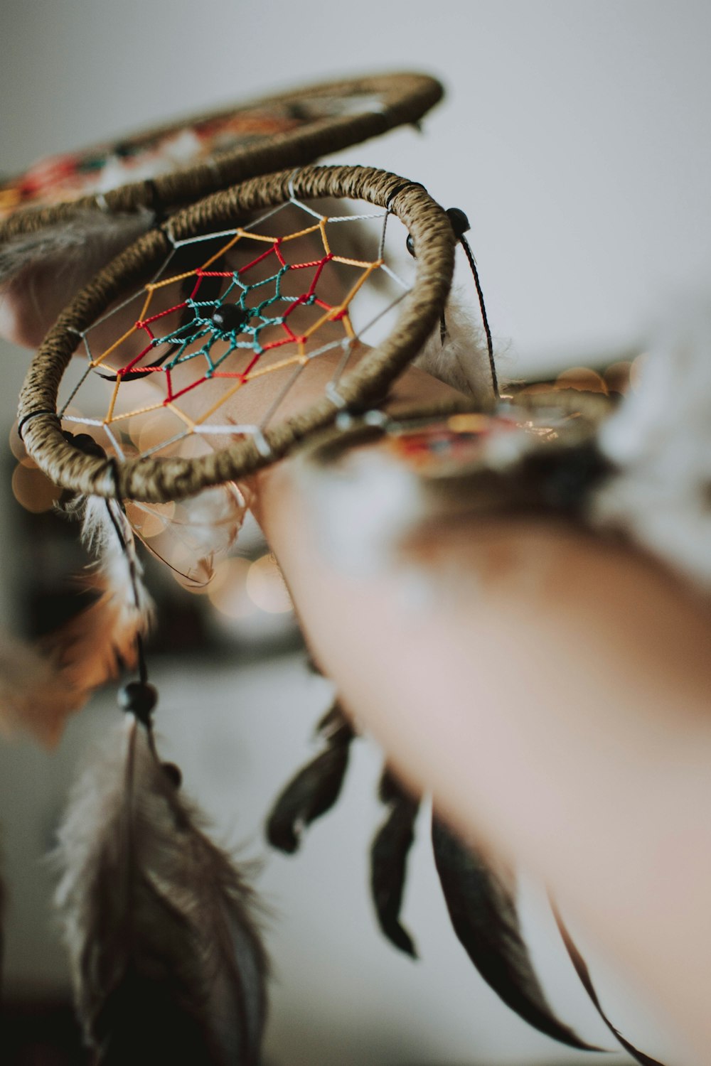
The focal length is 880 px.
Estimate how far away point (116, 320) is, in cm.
23.3
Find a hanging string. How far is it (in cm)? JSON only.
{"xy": [461, 239], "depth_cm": 20.7}
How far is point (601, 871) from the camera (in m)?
0.154
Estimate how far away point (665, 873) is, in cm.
15.1
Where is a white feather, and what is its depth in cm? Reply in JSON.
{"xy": [112, 610], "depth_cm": 25.1}
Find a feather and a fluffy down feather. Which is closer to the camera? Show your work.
Feather: pixel (493, 931), depth: about 26.4 cm
Fluffy down feather: pixel (459, 355), depth: about 22.1 cm
Depths: 22.1 < 26.4
Closer: fluffy down feather
